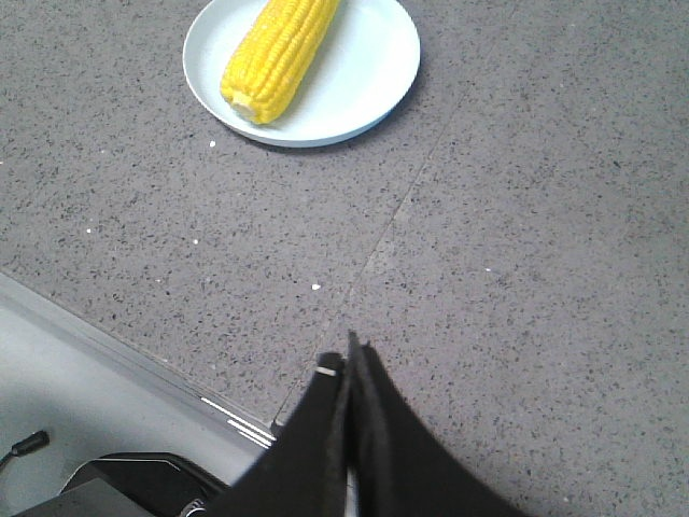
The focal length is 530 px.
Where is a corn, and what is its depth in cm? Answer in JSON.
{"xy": [266, 69], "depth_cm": 36.9}
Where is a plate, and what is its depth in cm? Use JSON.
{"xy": [364, 67], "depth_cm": 42.9}
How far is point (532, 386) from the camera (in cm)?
31.3
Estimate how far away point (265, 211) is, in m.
0.368
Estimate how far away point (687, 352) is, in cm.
32.3
